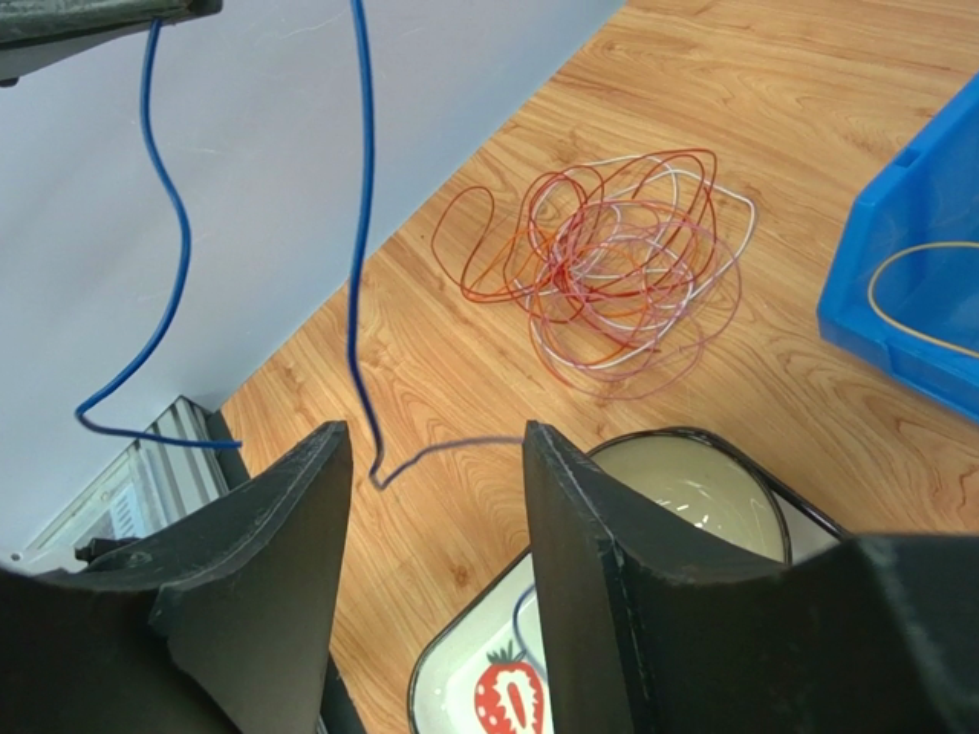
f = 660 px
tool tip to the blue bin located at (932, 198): 13.6 in.
